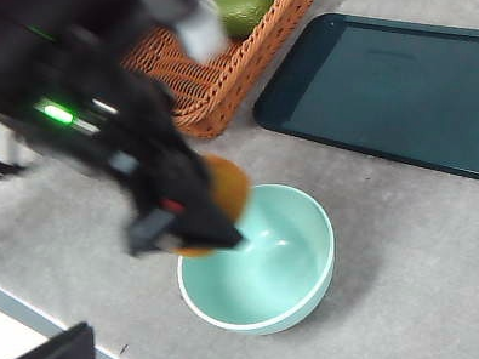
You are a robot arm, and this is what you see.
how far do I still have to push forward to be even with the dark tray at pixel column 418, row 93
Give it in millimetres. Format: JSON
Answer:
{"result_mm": 407}
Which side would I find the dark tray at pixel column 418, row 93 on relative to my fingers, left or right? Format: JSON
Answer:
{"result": "right"}
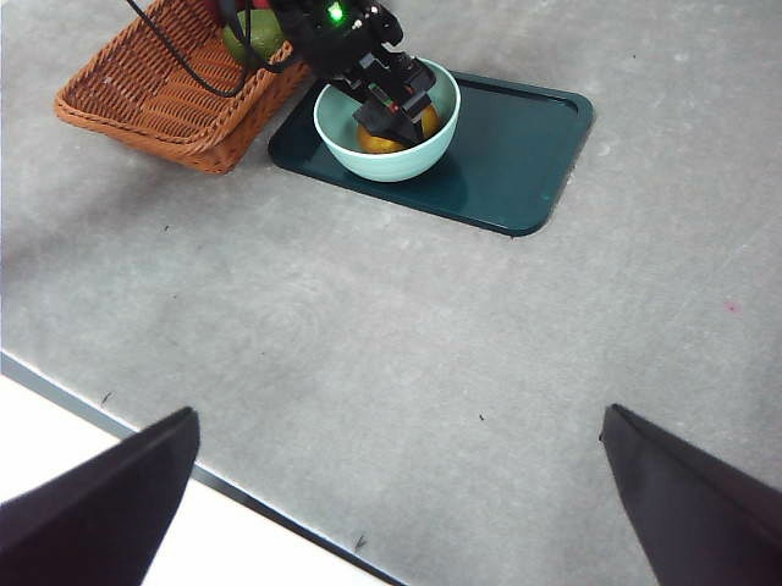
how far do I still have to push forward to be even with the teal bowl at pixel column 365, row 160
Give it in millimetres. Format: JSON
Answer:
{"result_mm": 327}
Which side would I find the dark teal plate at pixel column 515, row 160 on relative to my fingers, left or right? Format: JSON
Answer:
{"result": "right"}
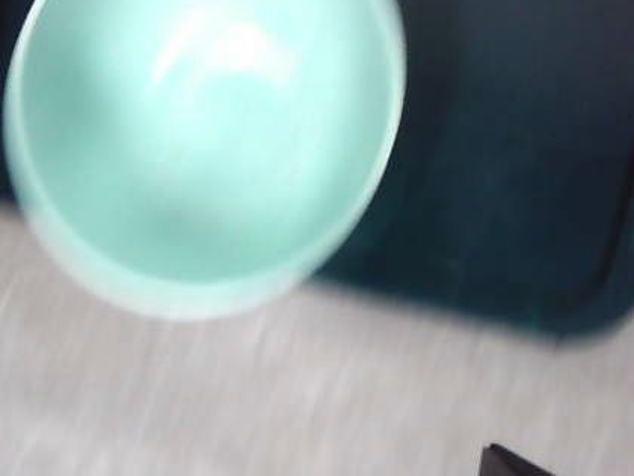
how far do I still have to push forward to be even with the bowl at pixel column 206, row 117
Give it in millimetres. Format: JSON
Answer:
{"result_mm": 158}
